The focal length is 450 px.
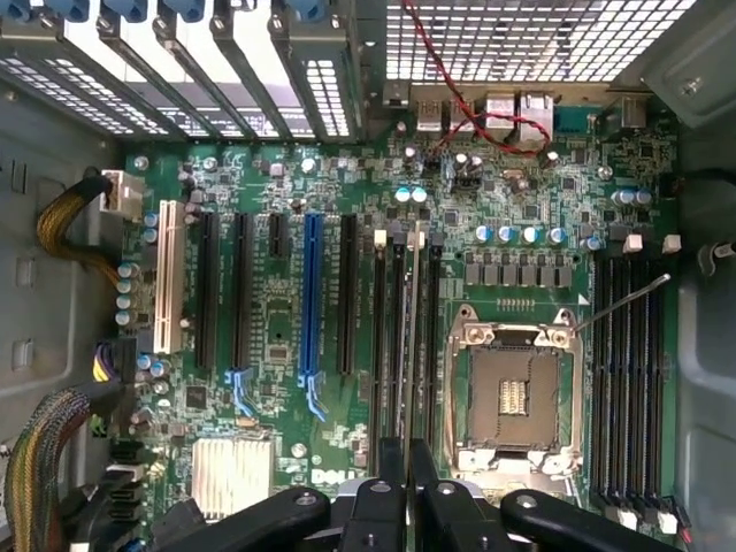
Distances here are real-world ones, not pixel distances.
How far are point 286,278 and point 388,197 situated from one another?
76 mm

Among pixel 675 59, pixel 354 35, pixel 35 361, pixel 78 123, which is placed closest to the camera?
pixel 354 35

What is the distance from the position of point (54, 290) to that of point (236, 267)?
0.090 metres

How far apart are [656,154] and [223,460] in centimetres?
30.2

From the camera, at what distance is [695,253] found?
24.4cm

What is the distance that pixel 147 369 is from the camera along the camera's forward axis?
0.262 metres

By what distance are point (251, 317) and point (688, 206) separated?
10.01 inches

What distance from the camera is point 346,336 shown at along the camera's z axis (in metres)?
0.258

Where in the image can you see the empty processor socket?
[505,391]

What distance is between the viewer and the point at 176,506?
0.716 feet

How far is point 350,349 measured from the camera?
0.257 meters

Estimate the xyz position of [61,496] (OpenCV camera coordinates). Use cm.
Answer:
(-16.3, 11.5, 23.9)

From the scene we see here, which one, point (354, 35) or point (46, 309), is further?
point (46, 309)

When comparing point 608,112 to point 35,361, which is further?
point 608,112

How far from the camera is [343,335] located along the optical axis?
0.843 ft

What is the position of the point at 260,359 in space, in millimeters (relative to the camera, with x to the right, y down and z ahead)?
(-62, 46, 264)

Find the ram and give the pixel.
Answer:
[405, 345]

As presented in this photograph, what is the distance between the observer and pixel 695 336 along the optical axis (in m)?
0.246

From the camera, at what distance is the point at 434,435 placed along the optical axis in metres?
0.257
